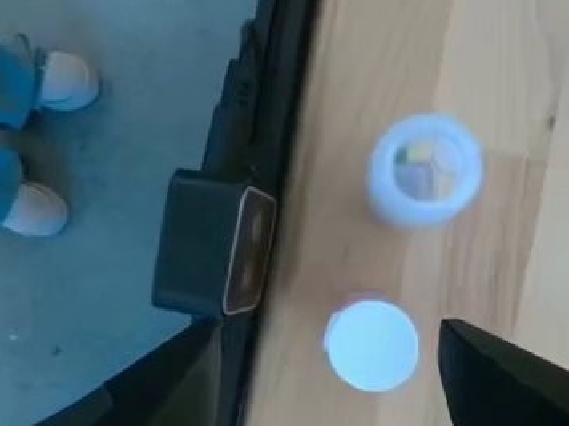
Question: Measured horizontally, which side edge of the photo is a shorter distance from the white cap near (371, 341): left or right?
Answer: Right

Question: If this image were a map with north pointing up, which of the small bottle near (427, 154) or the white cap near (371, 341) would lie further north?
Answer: The small bottle

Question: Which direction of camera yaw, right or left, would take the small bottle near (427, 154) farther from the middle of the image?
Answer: Left

